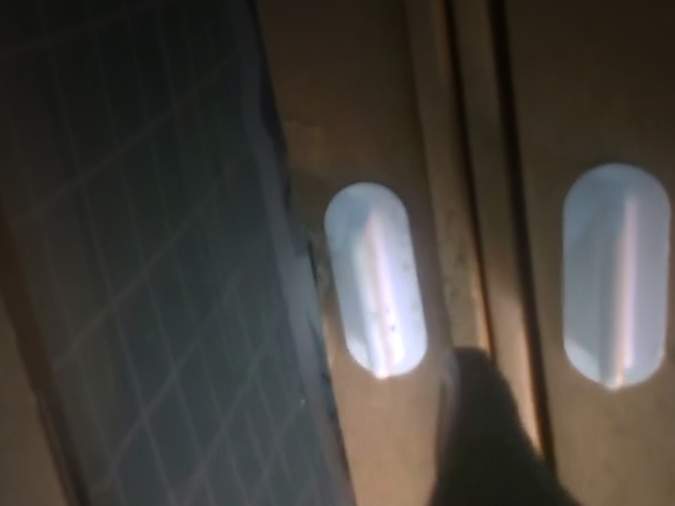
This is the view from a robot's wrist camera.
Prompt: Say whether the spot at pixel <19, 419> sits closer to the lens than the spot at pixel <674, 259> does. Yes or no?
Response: No

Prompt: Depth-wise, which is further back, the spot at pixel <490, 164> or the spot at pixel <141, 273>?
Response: The spot at pixel <141, 273>

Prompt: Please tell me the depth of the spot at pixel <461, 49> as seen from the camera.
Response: Around 5.6 inches

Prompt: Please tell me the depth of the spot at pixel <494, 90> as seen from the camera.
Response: Around 5.6 inches

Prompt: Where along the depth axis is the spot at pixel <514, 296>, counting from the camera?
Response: Around 6.1 inches

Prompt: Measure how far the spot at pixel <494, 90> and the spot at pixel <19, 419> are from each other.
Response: Around 5.2 inches

